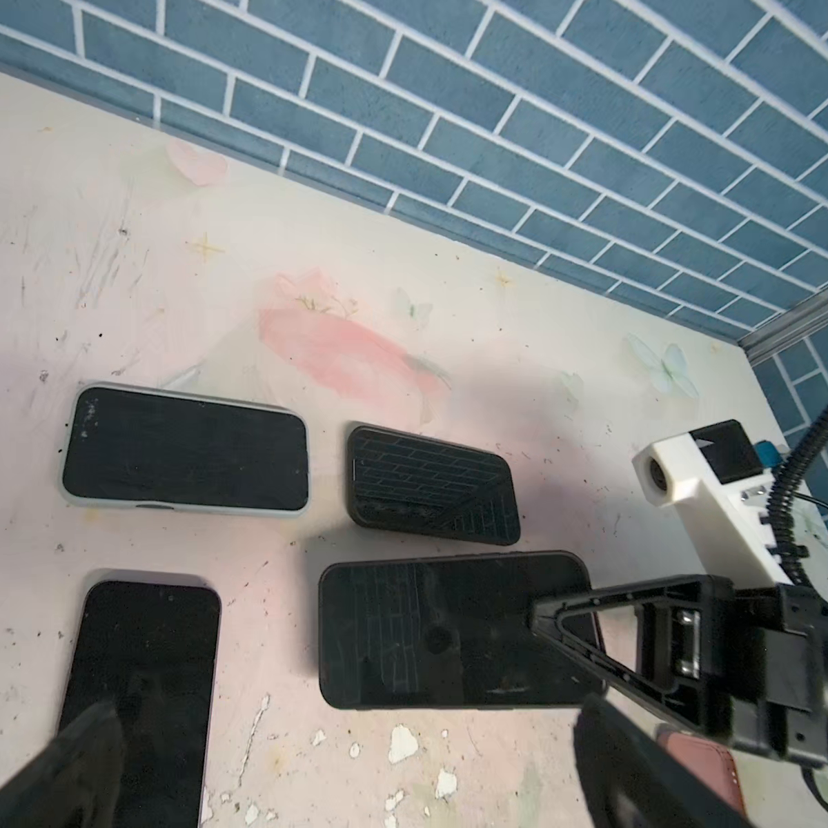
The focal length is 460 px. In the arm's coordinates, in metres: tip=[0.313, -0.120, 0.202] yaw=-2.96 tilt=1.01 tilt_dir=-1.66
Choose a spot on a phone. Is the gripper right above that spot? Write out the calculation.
Phone: pixel (429, 639)
Where the gripper would land: (201, 722)
Error right in the image ~ 0.107 m
Error up in the image ~ 0.035 m
Image right, in the arm's axes = (cos(yaw), sin(yaw)) = (cos(-2.96), sin(-2.96)) = (-0.984, -0.181)
Image up, in the arm's axes = (-sin(yaw), cos(yaw)) = (0.181, -0.984)
Move = error right * image right + error up * image up = 0.107 * (-0.984, -0.181) + 0.035 * (0.181, -0.984) = (-0.099, -0.054) m
Target = tip + move = (0.313, -0.120) + (-0.099, -0.054) = (0.214, -0.174) m
Distance to move = sqrt((-0.099)**2 + (-0.054)**2) = 0.113 m
Lined up (within 0.02 m)? 0.113 >= 0.02, so no
